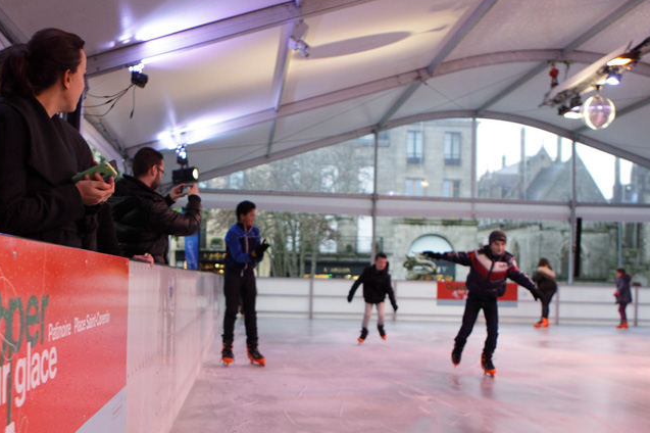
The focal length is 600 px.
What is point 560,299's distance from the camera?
14424 mm

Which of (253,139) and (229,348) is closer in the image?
(229,348)

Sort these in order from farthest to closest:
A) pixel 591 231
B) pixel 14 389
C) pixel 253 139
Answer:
pixel 591 231
pixel 253 139
pixel 14 389

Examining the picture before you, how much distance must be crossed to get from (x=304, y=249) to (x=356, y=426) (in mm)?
11230

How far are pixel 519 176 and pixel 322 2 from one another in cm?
1044

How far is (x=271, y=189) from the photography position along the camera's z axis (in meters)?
14.4

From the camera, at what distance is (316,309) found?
13.5 m

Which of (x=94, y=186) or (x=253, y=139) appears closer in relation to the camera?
(x=94, y=186)

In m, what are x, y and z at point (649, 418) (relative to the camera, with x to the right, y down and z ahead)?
(2.02, 1.28, 3.93)

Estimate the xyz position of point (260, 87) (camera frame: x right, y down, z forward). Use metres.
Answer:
(-0.95, -1.85, 8.79)

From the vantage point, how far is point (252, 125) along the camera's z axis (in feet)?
35.1

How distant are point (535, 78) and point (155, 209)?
463 inches

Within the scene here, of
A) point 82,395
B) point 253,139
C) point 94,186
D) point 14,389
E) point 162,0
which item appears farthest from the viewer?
point 253,139

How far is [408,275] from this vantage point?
49.6ft

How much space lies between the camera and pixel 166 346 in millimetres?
2784

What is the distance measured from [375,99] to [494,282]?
7649 millimetres

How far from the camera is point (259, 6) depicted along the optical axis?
6.24 metres

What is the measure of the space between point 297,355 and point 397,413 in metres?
2.87

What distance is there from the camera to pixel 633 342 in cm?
963

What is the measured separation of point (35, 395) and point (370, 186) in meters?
14.0

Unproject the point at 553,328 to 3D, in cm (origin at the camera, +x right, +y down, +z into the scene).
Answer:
(464, 233, 1277)

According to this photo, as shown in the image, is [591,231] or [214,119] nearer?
[214,119]

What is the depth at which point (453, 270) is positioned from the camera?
14754mm
